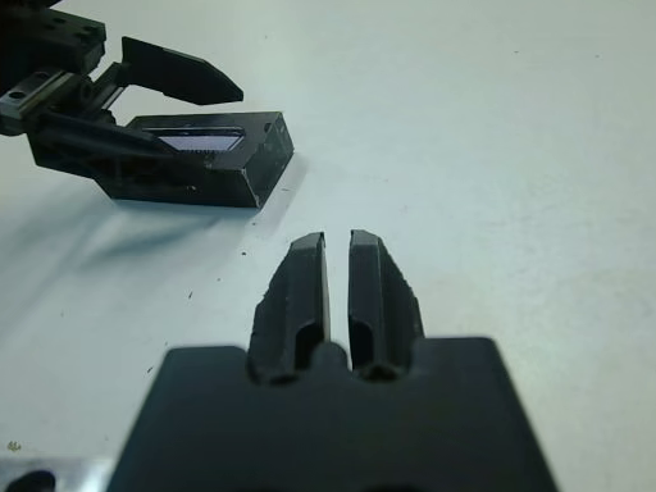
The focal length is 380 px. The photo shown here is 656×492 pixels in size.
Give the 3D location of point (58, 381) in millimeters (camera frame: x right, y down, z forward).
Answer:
(-115, 58, 164)

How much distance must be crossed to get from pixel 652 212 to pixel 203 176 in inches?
8.35

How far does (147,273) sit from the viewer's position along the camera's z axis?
19.7 cm

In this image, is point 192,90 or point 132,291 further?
point 192,90

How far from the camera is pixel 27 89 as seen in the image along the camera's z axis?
0.628 feet

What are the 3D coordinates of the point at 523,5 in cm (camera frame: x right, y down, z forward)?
(16.0, -19.7, 31.1)

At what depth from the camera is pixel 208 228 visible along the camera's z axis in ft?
0.690

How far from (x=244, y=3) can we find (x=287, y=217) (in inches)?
16.27

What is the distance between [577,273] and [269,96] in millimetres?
247

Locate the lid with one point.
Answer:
[209,132]

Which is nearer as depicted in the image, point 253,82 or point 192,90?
point 192,90

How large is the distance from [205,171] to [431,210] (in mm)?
119

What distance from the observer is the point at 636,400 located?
11.2 centimetres

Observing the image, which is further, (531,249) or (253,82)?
(253,82)

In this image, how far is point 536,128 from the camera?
20.6 centimetres

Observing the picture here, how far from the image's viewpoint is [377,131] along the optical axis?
0.780ft

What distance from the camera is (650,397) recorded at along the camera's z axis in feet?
0.365

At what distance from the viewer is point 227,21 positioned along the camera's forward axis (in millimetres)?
451
